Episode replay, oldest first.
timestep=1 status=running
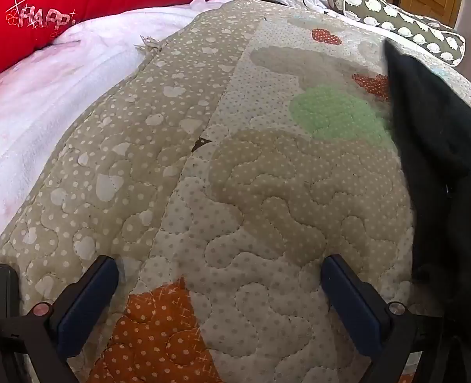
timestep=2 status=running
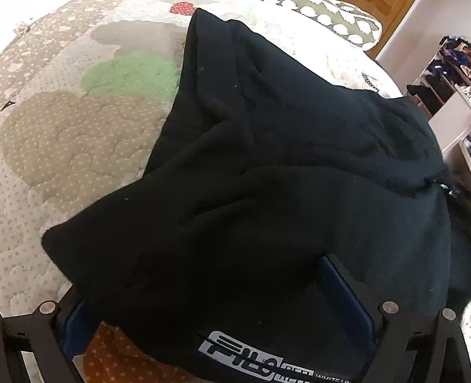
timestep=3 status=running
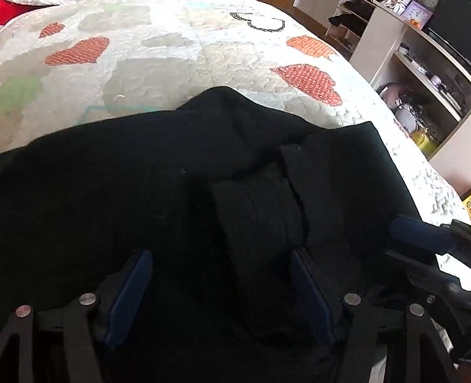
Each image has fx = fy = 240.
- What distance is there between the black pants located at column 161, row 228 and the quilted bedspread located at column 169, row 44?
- 25.2 cm
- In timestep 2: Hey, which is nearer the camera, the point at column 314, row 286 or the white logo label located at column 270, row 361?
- The white logo label located at column 270, row 361 is nearer the lens.
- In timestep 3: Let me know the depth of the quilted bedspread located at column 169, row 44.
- Somewhere near 25.8 cm.
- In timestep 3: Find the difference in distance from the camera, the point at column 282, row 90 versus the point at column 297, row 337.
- 13.7 cm farther.
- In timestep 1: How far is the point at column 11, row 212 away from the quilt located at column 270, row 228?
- Close to 16.0 cm.
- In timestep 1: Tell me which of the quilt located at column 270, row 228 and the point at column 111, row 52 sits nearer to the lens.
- The quilt located at column 270, row 228, I think.
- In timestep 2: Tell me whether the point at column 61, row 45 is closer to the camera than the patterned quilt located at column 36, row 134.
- No
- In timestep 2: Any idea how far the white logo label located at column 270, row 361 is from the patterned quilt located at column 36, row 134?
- Somewhere around 19.1 cm.
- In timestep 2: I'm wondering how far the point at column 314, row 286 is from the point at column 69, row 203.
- Around 13.8 cm, point to point.
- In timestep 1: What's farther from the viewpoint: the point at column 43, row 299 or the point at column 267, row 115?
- I think the point at column 267, row 115.
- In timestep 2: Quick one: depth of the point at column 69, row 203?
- Approximately 11.1 cm.
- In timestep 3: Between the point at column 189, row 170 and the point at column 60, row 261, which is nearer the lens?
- That would be the point at column 60, row 261.
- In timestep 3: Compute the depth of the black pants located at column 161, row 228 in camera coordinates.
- The camera is 11.8 cm from the black pants located at column 161, row 228.
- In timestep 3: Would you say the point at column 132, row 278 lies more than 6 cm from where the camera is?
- Yes
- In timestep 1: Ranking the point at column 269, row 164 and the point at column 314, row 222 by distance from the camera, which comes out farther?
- I'd go with the point at column 269, row 164.
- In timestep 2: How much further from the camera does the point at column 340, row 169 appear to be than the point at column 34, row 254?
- It's 7.2 cm farther away.
